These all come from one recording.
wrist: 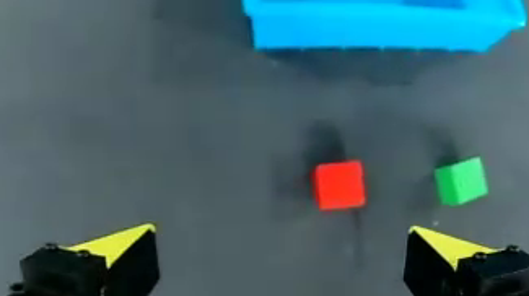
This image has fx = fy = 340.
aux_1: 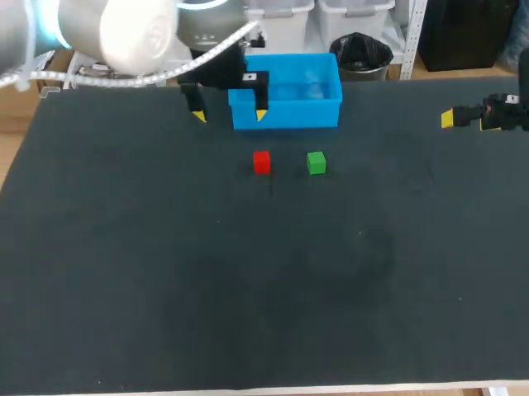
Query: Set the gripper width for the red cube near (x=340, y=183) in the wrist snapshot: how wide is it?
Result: ~3.5 cm
